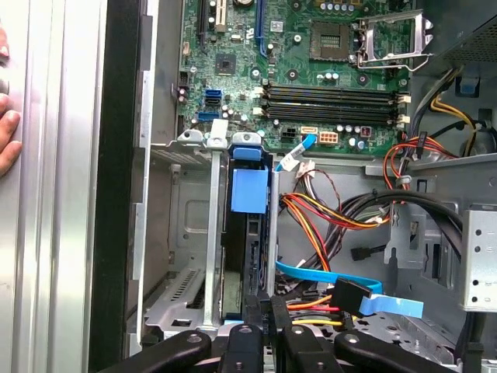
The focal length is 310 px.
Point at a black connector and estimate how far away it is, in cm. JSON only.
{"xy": [349, 293], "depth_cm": 14.2}
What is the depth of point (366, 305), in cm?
13.7
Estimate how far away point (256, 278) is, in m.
0.19
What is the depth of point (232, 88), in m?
0.33
